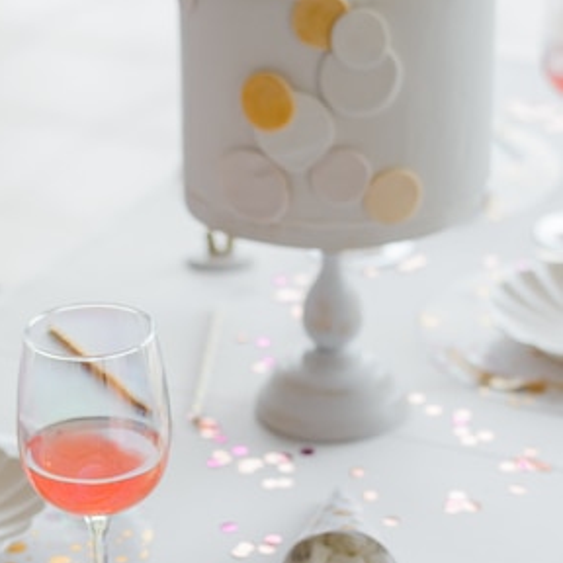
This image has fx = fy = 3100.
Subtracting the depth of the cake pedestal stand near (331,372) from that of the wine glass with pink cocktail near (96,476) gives -0.3 m.
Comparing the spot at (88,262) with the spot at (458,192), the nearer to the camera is the spot at (458,192).
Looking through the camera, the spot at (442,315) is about 2.1 m away.
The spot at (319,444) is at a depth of 1.9 m.
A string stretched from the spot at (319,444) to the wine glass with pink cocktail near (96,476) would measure 0.4 m.
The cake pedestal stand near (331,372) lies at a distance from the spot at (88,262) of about 0.3 m.
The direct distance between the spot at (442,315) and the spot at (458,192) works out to 0.2 m.
